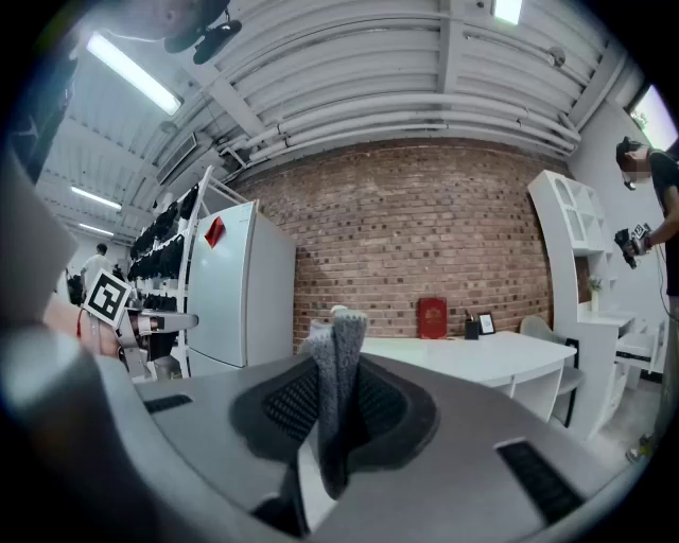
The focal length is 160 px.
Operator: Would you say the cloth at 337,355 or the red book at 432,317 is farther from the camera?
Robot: The red book.
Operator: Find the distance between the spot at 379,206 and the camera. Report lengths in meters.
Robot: 1.231 m.
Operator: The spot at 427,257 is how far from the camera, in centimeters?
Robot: 108.1 cm.
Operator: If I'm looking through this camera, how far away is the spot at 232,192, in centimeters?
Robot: 119.0 cm.
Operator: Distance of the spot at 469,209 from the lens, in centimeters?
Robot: 104.5 cm.
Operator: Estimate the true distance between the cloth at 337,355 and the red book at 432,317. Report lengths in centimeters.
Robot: 107.7 cm.
